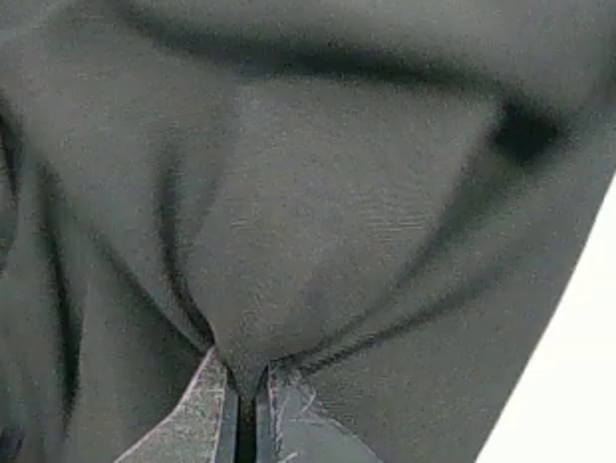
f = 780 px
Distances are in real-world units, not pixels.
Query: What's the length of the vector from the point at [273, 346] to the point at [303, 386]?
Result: approximately 15 mm
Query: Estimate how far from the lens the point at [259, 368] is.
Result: approximately 127 mm
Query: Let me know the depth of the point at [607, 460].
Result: approximately 413 mm
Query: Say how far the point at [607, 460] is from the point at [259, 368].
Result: approximately 342 mm
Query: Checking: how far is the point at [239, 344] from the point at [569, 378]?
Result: approximately 339 mm
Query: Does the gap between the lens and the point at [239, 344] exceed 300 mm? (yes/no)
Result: no
